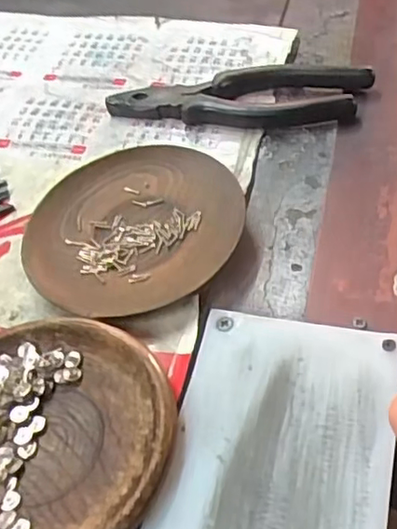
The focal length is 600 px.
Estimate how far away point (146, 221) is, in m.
0.318
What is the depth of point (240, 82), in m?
0.377
